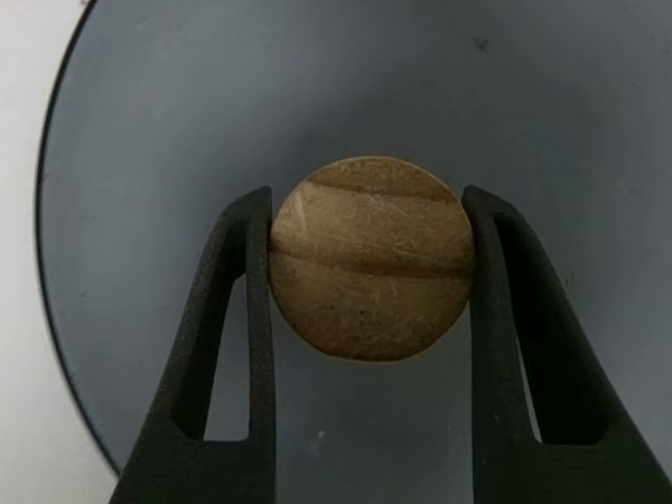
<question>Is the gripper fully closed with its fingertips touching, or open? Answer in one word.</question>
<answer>Open</answer>
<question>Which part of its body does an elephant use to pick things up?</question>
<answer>An elephant uses its trunk to pick things up.</answer>
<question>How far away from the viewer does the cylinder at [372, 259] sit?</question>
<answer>Approximately 133 mm.</answer>
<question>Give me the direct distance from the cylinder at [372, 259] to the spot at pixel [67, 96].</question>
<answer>Approximately 112 mm.</answer>
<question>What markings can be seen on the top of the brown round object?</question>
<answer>Scratches and darker bands</answer>
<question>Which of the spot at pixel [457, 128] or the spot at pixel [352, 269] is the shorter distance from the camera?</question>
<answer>The spot at pixel [352, 269].</answer>
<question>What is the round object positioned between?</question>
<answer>The two gripper fingers</answer>
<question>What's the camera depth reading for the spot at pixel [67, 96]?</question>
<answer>Approximately 197 mm.</answer>
